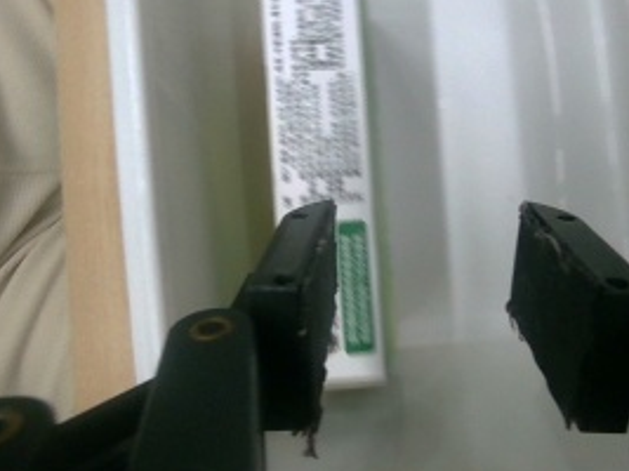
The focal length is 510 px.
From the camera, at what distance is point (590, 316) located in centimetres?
7.1

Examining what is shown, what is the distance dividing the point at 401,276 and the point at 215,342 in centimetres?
17.3

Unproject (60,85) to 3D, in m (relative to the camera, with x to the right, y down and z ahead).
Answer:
(-0.120, -0.072, 0.258)

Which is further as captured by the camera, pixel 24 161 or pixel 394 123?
pixel 24 161

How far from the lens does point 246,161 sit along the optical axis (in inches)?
9.56

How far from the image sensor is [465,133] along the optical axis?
0.232 meters

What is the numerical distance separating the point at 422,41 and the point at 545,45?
0.058 meters

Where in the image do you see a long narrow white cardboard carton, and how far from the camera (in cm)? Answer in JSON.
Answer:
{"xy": [319, 137], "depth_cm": 14.0}

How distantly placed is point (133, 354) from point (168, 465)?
21.3 centimetres

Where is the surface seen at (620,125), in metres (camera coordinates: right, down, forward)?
(0.143, -0.051, 0.222)

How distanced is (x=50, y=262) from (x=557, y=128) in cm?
28.3

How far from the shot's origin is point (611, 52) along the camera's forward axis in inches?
8.77

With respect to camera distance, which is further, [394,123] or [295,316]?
[394,123]

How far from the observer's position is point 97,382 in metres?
0.254

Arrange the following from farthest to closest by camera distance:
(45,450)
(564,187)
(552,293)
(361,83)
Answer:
(564,187) > (361,83) > (552,293) > (45,450)

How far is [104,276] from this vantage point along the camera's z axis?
0.833 ft

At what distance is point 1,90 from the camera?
11.97 inches

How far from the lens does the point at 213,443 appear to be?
5.4cm
